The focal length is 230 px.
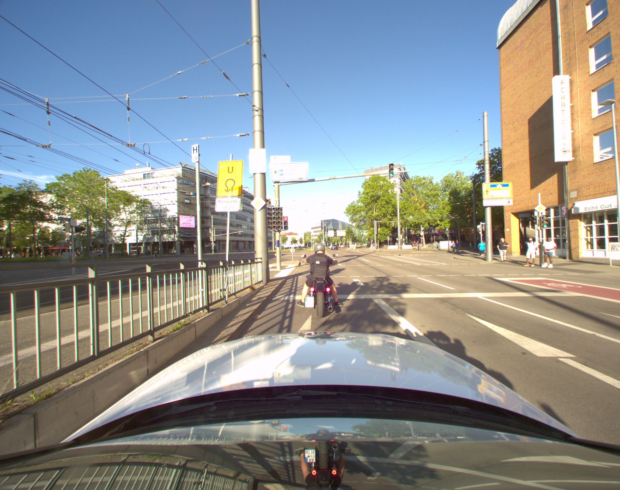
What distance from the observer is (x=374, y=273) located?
1204 centimetres

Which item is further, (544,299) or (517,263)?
(517,263)

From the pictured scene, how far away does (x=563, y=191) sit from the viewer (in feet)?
54.1

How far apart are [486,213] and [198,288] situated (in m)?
39.5

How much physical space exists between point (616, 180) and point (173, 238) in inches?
3006

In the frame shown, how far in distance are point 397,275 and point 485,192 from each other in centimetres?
1263

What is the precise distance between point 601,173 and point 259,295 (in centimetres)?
2127

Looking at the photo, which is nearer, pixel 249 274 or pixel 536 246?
pixel 249 274

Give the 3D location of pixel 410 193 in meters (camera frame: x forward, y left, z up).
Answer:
(65.55, -27.06, 13.92)

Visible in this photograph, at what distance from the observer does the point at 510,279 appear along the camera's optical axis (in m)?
9.69

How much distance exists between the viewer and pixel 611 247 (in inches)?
483

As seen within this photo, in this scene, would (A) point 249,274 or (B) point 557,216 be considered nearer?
(A) point 249,274

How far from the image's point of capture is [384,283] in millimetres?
9088

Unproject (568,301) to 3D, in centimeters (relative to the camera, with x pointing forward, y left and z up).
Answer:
(593, -650, -146)

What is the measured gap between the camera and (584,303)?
19.0ft

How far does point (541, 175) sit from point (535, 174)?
534mm

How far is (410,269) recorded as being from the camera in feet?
44.9

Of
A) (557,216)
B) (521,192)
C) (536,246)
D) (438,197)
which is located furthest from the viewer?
(438,197)

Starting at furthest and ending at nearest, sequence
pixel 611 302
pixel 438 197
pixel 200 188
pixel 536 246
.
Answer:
pixel 438 197
pixel 536 246
pixel 611 302
pixel 200 188

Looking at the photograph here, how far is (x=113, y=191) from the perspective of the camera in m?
54.4

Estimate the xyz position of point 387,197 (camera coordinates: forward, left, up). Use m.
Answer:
(58.19, -18.38, 11.39)

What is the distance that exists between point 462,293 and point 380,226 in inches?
2676

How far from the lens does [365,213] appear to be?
6168cm
